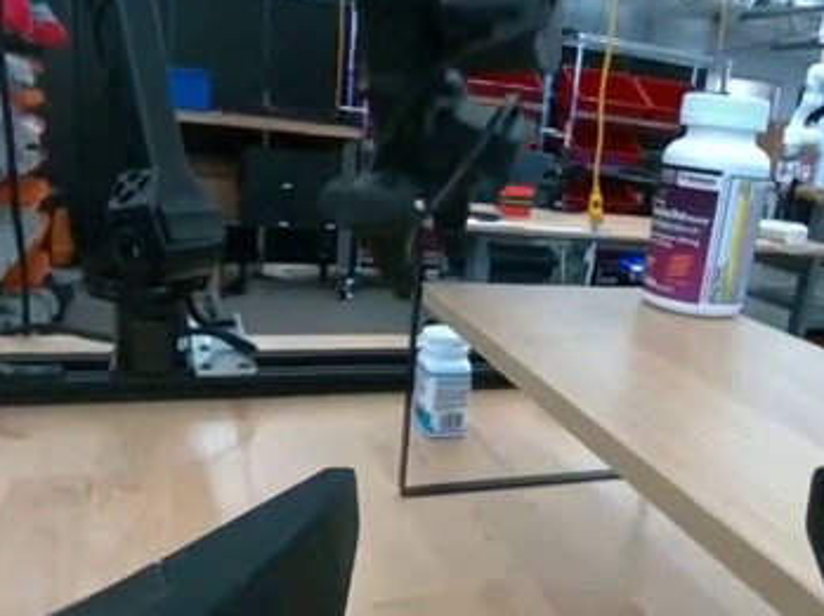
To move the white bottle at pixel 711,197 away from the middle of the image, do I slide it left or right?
Right.

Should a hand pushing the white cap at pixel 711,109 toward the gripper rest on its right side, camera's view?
Yes.

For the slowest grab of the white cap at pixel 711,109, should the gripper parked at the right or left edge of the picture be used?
Left.

